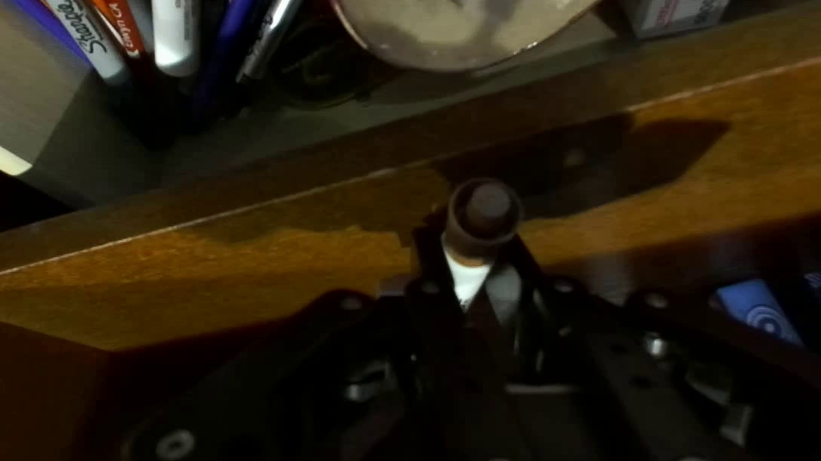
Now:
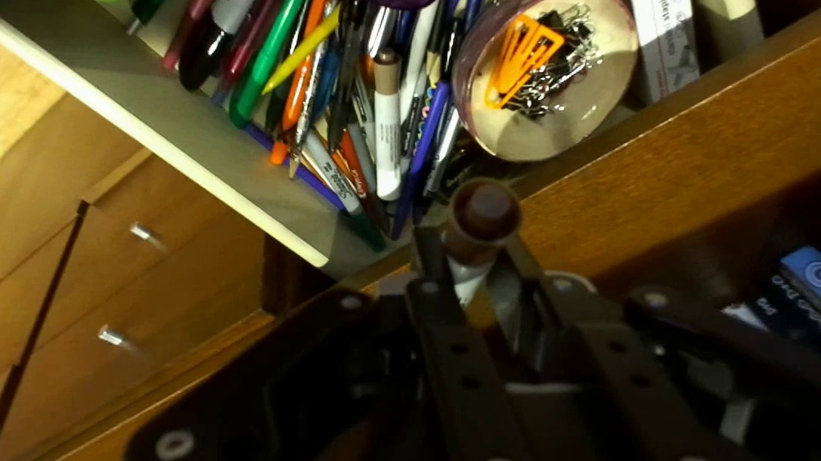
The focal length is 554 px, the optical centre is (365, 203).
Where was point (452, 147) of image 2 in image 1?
[297, 8]
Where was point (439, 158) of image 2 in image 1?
[272, 22]
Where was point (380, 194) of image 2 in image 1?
[159, 62]
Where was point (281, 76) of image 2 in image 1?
out of view
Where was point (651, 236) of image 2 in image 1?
[580, 247]
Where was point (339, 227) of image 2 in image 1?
[80, 100]
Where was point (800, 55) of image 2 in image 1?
out of view
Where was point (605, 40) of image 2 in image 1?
out of view
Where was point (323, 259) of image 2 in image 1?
[21, 165]
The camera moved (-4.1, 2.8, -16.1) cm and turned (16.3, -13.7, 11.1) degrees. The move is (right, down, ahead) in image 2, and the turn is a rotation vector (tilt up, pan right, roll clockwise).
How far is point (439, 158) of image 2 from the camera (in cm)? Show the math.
In image 1: (272, 22)
Lens distortion: small
Without the rotation = (272, 22) rotated by (-16.3, 13.7, -11.1) degrees = (390, 194)
Disparity in x = 390 − 439 = -49 px
Pixels from centre = 390 − 365 = 25 px
Depth = (focal length × move right − pixels from centre × move ahead) ÷ disparity = (554 × (-4.1) − 25 × (-16.1)) ÷ (-49) = (-2271.4 − (-402.5)) ÷ (-49) = -1868.9 ÷ (-49) = 38.1 cm
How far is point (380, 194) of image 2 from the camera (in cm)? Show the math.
In image 1: (159, 62)
Lens distortion: small
Without the rotation = (159, 62) rotated by (-16.3, 13.7, -11.1) degrees = (296, 252)
Disparity in x = 296 − 380 = -84 px
Pixels from centre = 296 − 365 = -69 px
Depth = (focal length × move right − pixels from centre × move ahead) ÷ disparity = (554 × (-4.1) − (-69) × (-16.1)) ÷ (-84) = (-2271.4 − 1110.9) ÷ (-84) = -3382.3 ÷ (-84) = 40.3 cm
